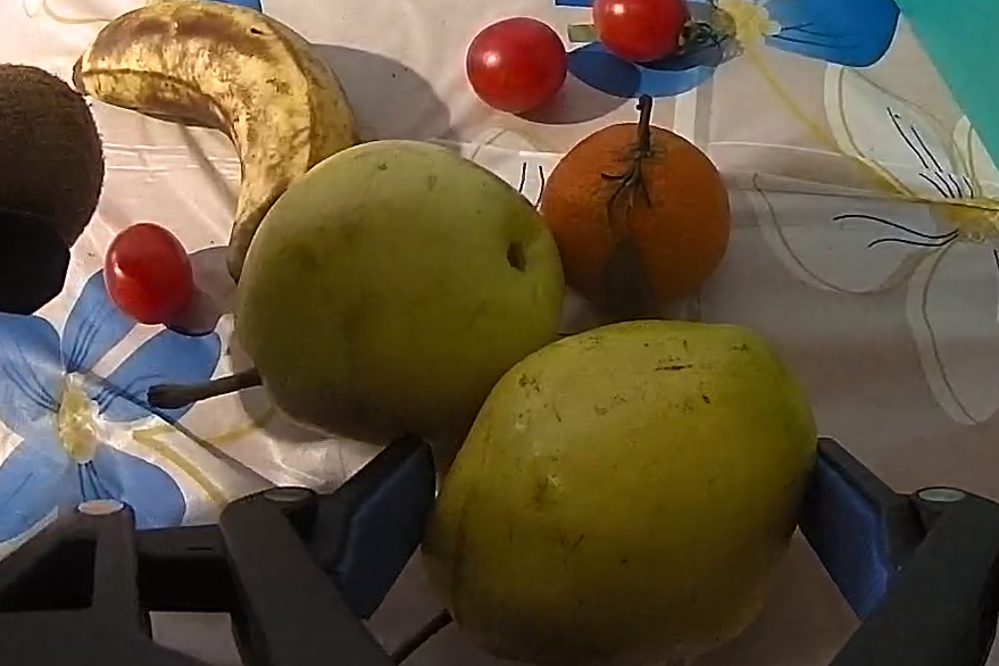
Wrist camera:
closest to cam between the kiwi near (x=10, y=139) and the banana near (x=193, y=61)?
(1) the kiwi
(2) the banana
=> 1
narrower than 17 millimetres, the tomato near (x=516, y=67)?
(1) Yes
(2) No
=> 2
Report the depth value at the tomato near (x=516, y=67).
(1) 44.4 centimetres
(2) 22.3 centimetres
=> 2
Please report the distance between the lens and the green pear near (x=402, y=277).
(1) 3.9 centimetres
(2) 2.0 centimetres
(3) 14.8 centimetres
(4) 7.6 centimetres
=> 3
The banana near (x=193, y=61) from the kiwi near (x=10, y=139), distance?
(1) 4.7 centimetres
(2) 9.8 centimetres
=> 2
